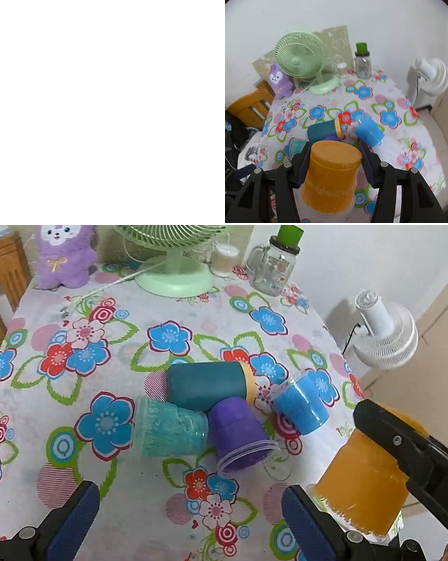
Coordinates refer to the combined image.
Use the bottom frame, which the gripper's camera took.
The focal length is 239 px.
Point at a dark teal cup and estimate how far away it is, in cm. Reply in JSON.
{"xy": [206, 385], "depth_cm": 29.0}
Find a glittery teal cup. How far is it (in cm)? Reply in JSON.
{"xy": [171, 432], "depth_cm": 24.8}
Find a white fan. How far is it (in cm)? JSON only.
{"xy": [385, 336], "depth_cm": 57.3}
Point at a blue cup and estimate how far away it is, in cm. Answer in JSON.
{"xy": [301, 405], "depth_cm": 30.2}
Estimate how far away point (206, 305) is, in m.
0.440
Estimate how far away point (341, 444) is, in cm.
34.4
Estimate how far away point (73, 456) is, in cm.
27.5
